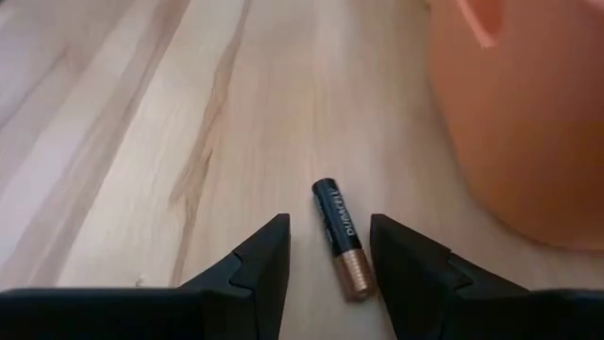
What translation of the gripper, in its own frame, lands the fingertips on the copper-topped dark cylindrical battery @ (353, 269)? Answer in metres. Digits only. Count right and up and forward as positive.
(+0.006, -0.009, -0.014)
